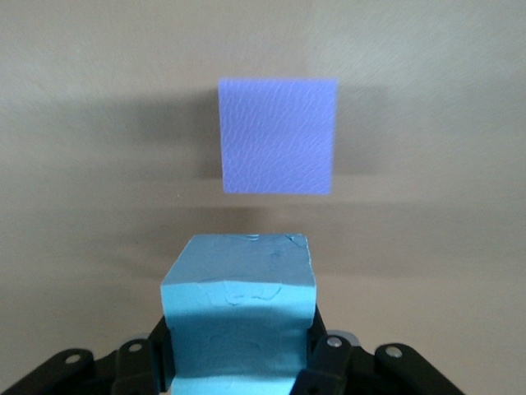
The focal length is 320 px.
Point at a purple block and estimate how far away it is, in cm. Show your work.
Location: (278, 136)
Endpoints: (276, 193), (277, 79)
Span in the image = √((277 - 276)² + (193 - 79)²) = 114 px
Actual span ≈ 5.9 cm
Depth = focal length · actual span / span in the image = 320 · 5.9 / 114 = 16.6 cm
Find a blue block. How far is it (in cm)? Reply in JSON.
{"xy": [240, 280], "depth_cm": 12.5}
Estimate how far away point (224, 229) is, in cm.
25.0
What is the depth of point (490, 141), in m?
0.217
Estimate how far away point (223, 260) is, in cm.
14.4
